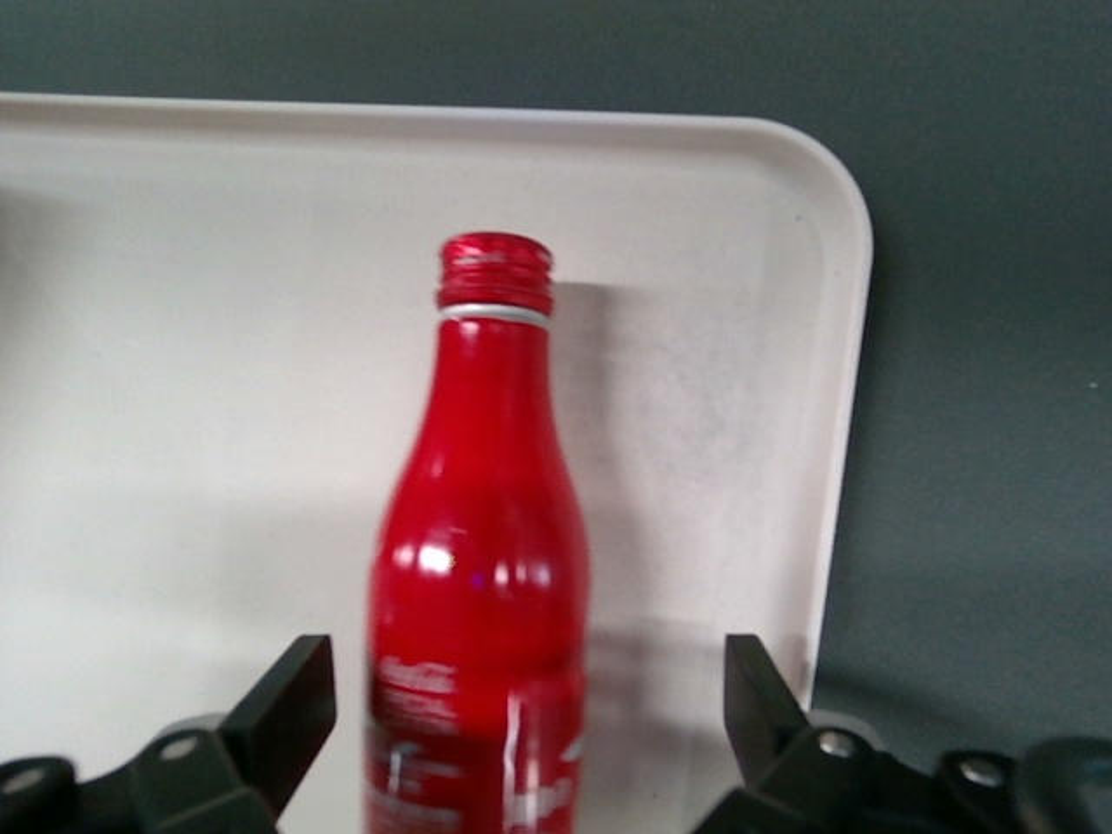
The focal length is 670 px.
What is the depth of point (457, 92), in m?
0.210
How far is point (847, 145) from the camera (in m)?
0.184
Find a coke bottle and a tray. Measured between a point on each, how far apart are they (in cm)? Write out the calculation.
Coke bottle: at (476, 607), depth ≈ 13.5 cm
Tray: at (164, 516), depth ≈ 21.5 cm
Offset in the image plane ≈ 11.2 cm
Depth offset = 21.5 - 13.5 = 8.0 cm
Total distance = sqrt(offset in the image plane^2 + depth offset^2) = sqrt(11.2^2 + 8.0^2) = 13.8 cm
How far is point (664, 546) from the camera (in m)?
0.183
